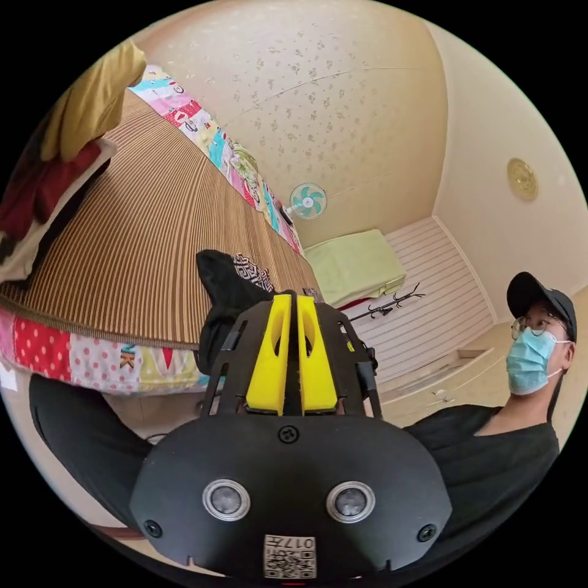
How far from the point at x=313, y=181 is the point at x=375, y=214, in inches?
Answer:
Approximately 44.2 inches
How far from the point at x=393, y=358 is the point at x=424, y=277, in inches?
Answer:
Approximately 51.9 inches
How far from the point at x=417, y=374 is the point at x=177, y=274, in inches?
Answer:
Approximately 108.2 inches
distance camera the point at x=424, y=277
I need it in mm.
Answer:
Approximately 2216 millimetres
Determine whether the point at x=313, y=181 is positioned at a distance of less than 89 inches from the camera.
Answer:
Yes
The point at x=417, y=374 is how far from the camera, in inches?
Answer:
Approximately 75.3 inches
